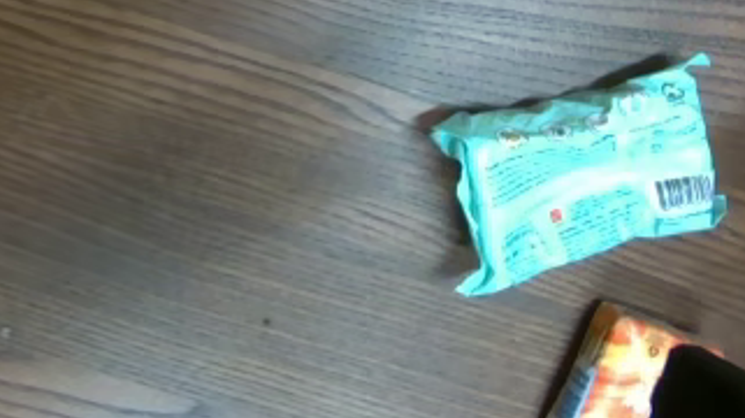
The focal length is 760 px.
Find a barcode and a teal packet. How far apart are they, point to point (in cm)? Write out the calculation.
Barcode: pixel (681, 191), depth ~ 31.7 cm
Teal packet: pixel (588, 168), depth ~ 31.1 cm
Gap in the image plane ~ 4.3 cm
Depth gap = 31.7 - 31.1 = 0.6 cm
Distance = sqrt(gap in the image plane**2 + depth gap**2) = sqrt(4.3**2 + 0.6**2) = 4.3 cm
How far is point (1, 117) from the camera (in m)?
0.33
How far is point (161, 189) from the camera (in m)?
0.33
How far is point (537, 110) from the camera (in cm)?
31.5
